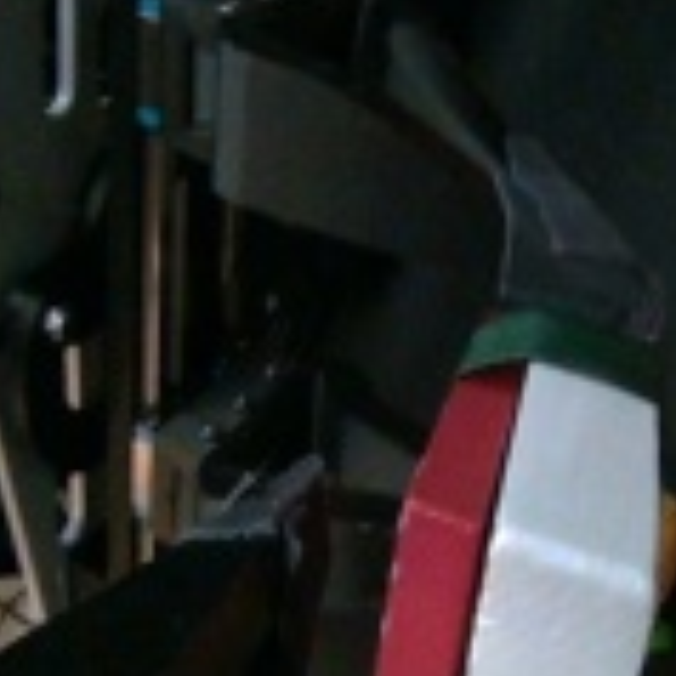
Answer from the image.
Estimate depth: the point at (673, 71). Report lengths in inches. About 14.6 inches.
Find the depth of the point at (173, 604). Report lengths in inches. I'd estimate 4.0 inches.
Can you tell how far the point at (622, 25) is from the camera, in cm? Somewhere near 40.5 centimetres.
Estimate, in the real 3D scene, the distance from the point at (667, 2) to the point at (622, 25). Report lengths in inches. approx 1.1 inches
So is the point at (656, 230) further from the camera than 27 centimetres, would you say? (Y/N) Y
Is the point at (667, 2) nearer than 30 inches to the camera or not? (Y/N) Y
